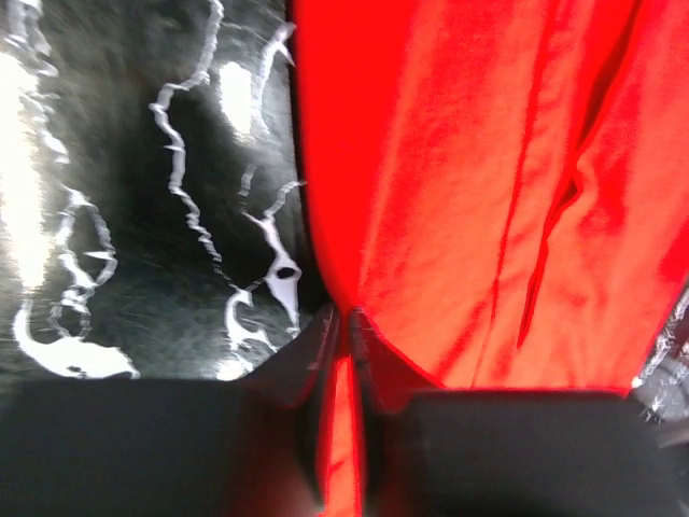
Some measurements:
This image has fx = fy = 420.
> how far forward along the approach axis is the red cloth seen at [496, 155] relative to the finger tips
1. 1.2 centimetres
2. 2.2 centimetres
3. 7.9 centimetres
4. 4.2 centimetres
4
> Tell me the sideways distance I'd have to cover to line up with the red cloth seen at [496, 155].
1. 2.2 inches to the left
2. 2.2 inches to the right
2
